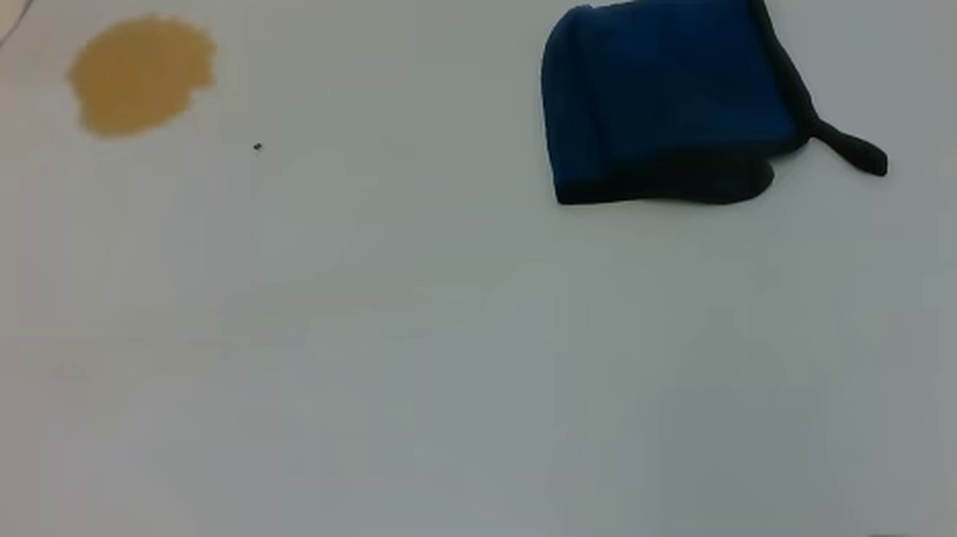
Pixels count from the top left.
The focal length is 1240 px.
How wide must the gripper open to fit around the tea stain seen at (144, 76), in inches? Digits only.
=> 2.7
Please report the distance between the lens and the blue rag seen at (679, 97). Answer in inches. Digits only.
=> 23.5
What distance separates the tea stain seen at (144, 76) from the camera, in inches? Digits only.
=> 24.5
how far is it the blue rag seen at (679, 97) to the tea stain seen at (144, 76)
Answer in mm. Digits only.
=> 264
